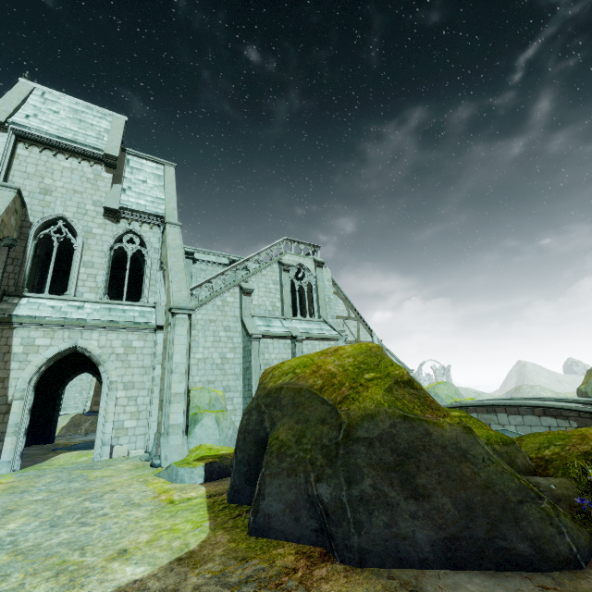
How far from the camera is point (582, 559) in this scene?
11.3 feet

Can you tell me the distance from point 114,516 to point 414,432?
619 cm

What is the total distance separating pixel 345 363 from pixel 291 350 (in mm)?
12677

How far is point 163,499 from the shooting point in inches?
269

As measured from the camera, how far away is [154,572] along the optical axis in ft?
13.0

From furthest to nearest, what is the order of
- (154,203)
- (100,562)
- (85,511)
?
(154,203), (85,511), (100,562)

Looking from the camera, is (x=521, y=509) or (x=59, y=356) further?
(x=59, y=356)

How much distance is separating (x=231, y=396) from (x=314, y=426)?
44.0 feet

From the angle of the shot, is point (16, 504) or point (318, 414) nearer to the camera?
point (318, 414)

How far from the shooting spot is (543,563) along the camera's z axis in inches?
136

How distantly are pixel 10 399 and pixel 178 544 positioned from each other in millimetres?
11765

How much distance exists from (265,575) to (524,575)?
301 cm

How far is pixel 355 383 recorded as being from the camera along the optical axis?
608 centimetres

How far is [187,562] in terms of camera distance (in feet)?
13.5

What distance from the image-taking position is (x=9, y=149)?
1462 cm

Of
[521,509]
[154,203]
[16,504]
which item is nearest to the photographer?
[521,509]

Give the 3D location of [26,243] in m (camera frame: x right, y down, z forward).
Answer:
(-12.67, -2.46, 13.91)

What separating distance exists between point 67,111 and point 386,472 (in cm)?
2468

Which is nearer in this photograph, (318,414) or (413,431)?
(413,431)

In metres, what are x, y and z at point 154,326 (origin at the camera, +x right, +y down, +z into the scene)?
(-7.23, 1.58, 15.06)

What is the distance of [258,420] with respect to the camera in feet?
22.2

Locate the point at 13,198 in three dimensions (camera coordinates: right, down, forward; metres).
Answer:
(-12.25, -4.23, 12.83)

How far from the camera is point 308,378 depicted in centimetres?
666
